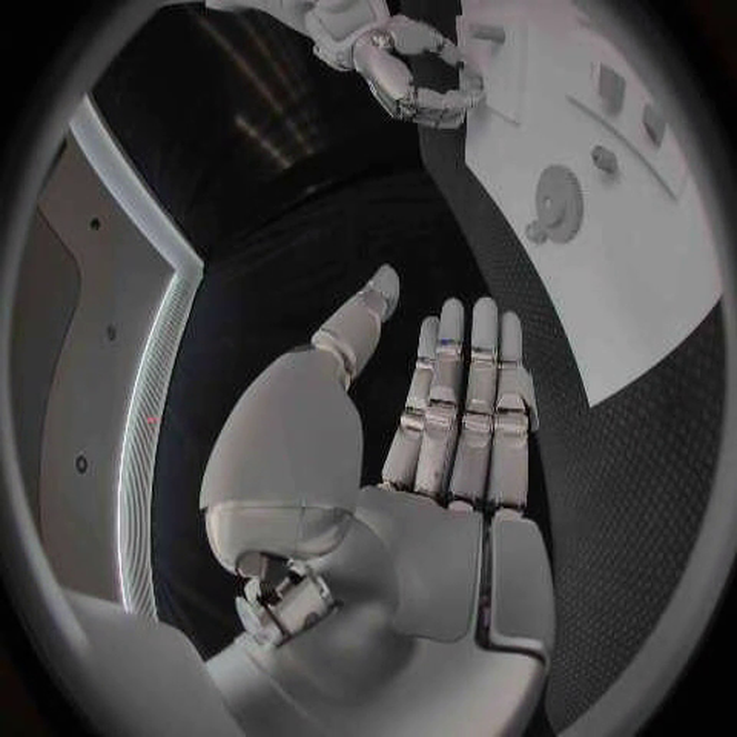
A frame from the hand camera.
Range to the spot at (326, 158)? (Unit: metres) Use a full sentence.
The spot at (326, 158) sits 0.918 metres from the camera.
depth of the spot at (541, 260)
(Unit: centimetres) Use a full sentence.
From the viewpoint of this photo, the spot at (541, 260) is 18.8 centimetres away.
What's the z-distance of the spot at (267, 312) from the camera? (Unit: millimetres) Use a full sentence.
From where the picture was taken, the spot at (267, 312) is about 874 millimetres away.
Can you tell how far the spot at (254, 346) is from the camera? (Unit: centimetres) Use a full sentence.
The camera is separated from the spot at (254, 346) by 83.2 centimetres.
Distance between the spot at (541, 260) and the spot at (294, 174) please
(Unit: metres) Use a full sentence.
Going straight from the spot at (541, 260) to the spot at (294, 174) covers 1.290 metres.
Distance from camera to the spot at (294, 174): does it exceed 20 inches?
yep
